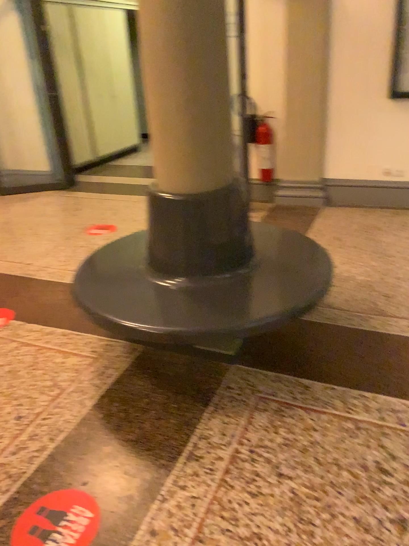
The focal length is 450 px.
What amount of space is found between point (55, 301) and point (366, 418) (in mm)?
2113

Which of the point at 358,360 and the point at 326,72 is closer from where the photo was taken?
the point at 358,360

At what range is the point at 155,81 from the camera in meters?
2.01

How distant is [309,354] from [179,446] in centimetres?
86

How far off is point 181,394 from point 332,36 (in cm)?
349

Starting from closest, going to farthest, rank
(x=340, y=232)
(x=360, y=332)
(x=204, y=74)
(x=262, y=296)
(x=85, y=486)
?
(x=85, y=486)
(x=204, y=74)
(x=262, y=296)
(x=360, y=332)
(x=340, y=232)

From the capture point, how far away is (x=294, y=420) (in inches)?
76.3

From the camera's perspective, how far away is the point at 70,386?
7.36 ft

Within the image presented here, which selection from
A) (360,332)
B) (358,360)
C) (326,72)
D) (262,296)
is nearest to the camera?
(262,296)

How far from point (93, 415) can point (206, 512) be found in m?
0.71

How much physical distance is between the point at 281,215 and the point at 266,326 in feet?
8.70

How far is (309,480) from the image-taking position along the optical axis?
166 centimetres

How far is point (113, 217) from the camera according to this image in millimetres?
4641

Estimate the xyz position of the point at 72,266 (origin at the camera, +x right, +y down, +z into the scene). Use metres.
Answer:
(-1.05, 0.00, 3.62)

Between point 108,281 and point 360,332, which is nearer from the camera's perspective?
point 108,281

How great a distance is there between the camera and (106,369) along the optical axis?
7.73ft

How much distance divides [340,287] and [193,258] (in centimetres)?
126

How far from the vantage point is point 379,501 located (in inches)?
62.1

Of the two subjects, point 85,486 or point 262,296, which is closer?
point 85,486

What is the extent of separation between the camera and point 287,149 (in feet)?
15.1

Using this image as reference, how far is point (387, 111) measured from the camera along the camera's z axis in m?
4.12

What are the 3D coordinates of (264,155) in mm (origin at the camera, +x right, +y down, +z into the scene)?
(593, -1089, 4434)

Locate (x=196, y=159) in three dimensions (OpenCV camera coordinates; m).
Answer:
(-0.03, -0.48, 2.03)
